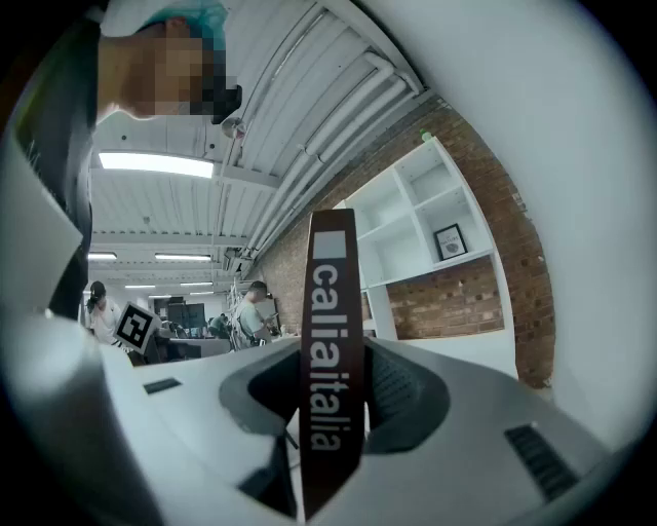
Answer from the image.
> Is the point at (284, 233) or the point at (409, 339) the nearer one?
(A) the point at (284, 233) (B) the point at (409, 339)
B
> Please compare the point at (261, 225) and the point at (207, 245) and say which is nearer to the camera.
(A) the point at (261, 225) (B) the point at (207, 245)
A
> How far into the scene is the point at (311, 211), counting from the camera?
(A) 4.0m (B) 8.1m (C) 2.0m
C
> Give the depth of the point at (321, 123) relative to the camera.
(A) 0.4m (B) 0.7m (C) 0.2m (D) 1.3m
D
